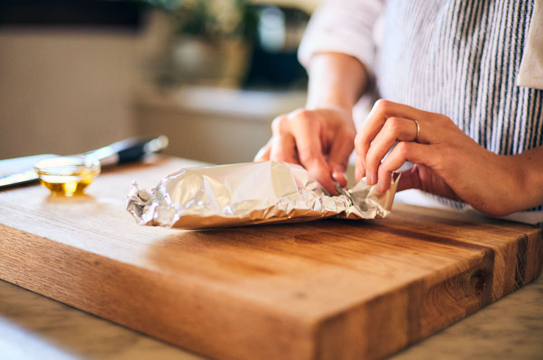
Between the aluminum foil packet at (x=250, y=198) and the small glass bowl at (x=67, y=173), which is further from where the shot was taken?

the small glass bowl

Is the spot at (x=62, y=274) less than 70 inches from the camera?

yes

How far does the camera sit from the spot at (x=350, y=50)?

44.5 inches

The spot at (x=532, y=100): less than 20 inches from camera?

no

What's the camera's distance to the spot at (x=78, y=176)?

37.8 inches

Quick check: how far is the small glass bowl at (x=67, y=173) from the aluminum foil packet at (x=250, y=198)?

10.4 inches

